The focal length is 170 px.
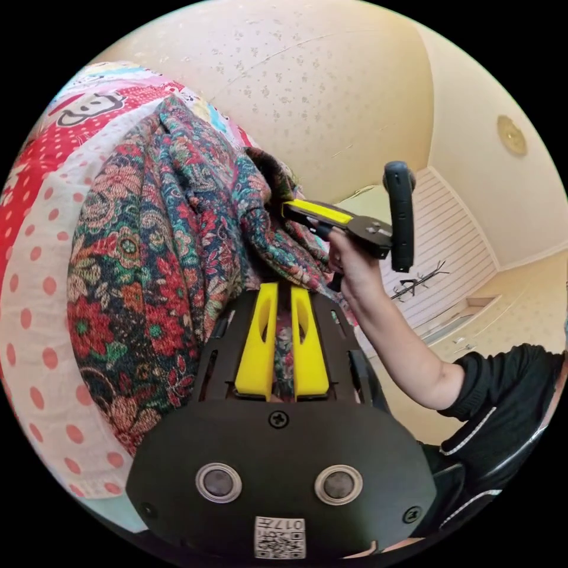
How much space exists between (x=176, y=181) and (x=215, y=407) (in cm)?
17.6

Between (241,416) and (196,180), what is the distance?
0.176 metres

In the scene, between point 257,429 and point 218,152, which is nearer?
point 257,429

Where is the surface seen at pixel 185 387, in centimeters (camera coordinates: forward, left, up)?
(6.9, 5.2, -5.0)

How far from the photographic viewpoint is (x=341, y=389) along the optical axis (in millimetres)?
61

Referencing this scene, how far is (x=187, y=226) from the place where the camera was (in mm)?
113

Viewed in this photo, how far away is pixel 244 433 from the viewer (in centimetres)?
4.1

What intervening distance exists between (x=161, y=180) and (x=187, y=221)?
0.056 meters

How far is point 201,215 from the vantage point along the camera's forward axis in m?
0.126

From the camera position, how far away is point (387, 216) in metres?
1.692

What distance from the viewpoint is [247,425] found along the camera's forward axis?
4.4 centimetres

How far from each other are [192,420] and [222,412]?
0.038 feet

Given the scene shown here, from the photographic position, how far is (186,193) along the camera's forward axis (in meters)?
0.122

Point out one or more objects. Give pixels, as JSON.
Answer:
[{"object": "garment", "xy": [160, 248]}, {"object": "wall", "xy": [331, 77]}]

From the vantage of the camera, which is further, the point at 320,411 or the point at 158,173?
the point at 158,173

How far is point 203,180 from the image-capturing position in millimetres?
126

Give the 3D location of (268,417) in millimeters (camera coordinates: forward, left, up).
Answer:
(47, 6, -42)

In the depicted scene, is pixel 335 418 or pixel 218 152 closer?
pixel 335 418
